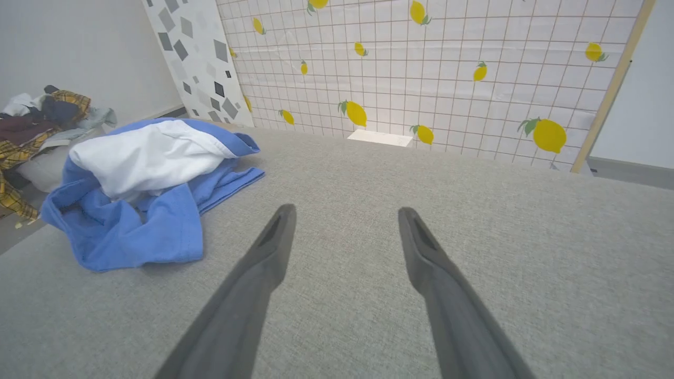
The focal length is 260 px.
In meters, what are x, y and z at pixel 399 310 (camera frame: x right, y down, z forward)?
(0.044, 0.083, 0.176)

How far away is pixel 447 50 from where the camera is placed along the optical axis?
70.9 centimetres

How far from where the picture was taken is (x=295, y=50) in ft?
3.120

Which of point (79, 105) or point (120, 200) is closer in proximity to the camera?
point (120, 200)

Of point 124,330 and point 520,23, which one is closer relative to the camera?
point 124,330

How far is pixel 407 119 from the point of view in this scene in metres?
0.879

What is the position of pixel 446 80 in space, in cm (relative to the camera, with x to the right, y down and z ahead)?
(32.3, -31.4, 75.1)

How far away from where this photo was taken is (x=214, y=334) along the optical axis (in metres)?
0.055

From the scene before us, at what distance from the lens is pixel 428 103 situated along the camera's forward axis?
0.815 m

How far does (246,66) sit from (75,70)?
109.4 centimetres

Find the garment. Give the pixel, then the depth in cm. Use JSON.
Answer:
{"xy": [141, 189], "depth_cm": 27.3}

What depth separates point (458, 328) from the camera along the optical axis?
0.198 ft

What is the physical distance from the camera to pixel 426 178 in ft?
0.992

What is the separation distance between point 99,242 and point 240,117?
1177mm

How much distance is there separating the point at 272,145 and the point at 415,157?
9.15 inches

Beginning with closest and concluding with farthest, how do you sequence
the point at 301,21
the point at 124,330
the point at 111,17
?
1. the point at 124,330
2. the point at 301,21
3. the point at 111,17

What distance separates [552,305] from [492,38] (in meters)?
0.707

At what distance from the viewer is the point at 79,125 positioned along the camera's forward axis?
1120mm
